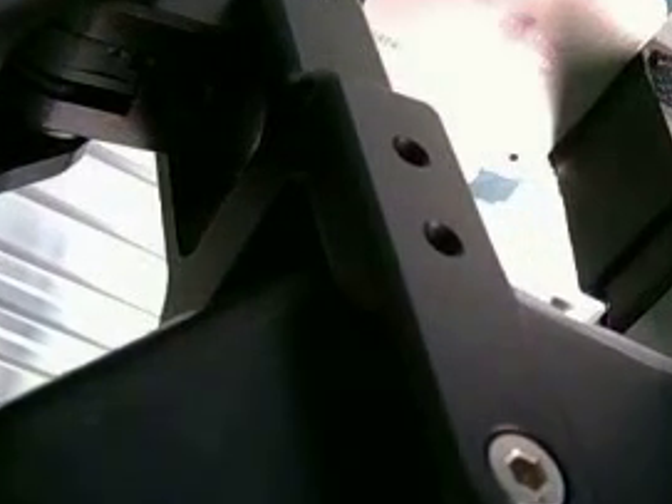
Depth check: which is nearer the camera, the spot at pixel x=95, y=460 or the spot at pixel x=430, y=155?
spot at pixel x=95, y=460
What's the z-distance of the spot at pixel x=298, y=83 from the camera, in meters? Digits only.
0.097
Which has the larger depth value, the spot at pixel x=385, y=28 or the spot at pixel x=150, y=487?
spot at pixel x=385, y=28
